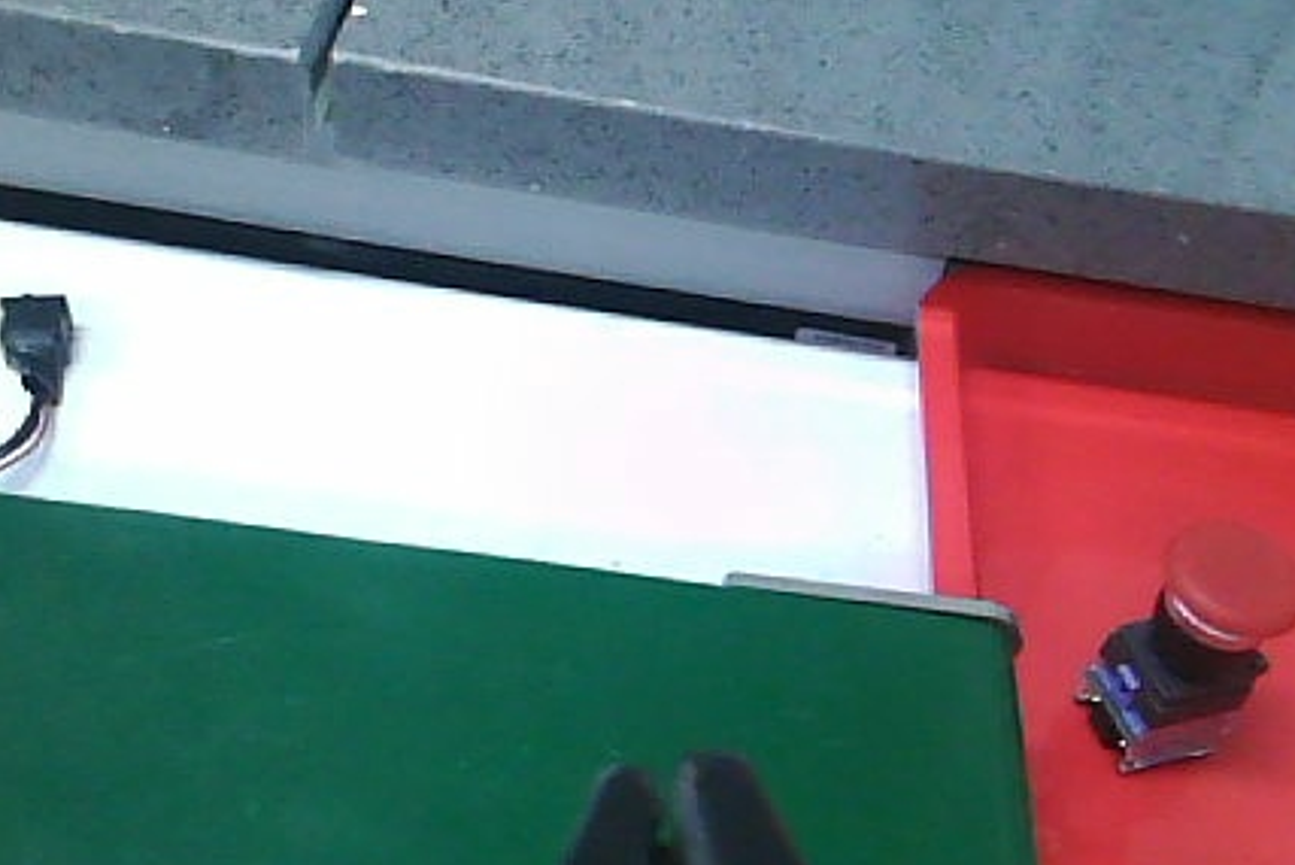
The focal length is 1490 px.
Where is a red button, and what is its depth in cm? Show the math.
Location: (1235, 584)
Opposite edges: (1235, 523), (1235, 651)
Apparent size = 651 - 523 = 128 px
True size ~ 3.6 cm
Distance = focal length * true size / apparent size = 1490 * 3.6 / 128 = 41.9 cm
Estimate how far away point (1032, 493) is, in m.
0.517
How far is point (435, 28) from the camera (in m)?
0.497
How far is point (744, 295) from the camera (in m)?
0.554
